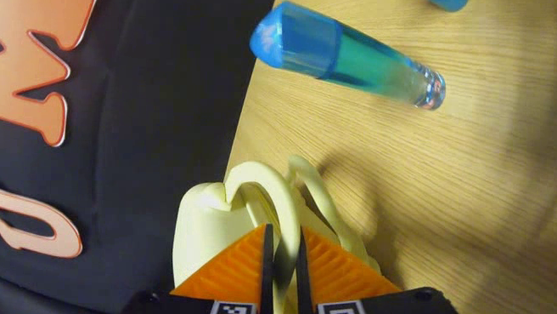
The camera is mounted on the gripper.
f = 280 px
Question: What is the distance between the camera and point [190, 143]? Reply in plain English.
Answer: The range from the camera to point [190, 143] is 654 millimeters.

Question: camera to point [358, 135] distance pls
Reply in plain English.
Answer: In camera coordinates, point [358, 135] has a depth of 322 millimeters.

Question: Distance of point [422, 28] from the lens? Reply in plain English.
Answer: The camera sees point [422, 28] at a depth of 233 millimeters.

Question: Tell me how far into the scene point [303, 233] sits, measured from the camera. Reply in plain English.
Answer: Seen from the camera, point [303, 233] lies at a depth of 144 millimeters.

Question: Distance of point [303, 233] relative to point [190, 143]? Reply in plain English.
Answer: The Euclidean distance from point [190, 143] to point [303, 233] measures 566 millimeters.

